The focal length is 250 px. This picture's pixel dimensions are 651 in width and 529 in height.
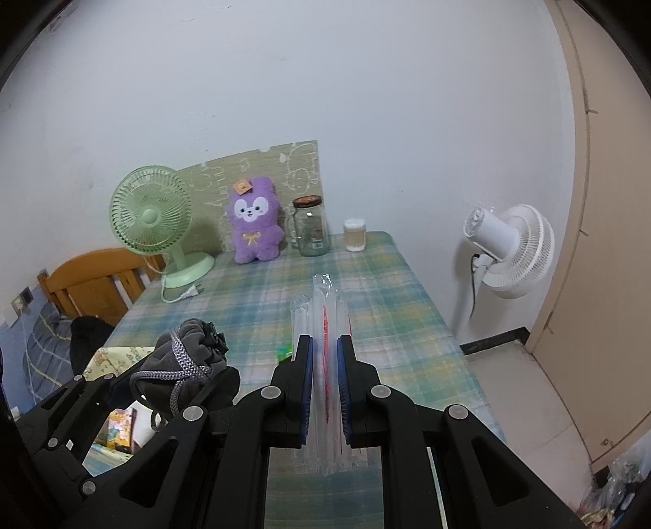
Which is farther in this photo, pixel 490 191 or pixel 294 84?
pixel 490 191

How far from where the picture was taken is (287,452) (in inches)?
9.06

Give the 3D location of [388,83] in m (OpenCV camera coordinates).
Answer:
(0.173, -0.523, 0.496)

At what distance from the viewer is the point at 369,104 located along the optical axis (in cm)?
53.1

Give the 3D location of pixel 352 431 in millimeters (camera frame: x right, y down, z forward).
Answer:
(9, 45, 65)

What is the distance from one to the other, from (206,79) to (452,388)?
84.7 centimetres

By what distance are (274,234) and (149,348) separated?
1.414ft

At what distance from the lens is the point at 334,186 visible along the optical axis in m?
0.65

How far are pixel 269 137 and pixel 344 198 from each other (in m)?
0.27

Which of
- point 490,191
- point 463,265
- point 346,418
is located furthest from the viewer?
point 463,265

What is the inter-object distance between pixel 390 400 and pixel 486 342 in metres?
1.33

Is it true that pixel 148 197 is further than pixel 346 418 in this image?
Yes

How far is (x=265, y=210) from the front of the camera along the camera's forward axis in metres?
0.60

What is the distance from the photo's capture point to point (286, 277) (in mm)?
554

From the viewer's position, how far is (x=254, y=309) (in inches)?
18.25

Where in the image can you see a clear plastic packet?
(324, 309)

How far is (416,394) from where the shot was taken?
0.896 feet

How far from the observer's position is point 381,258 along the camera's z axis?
57.6cm
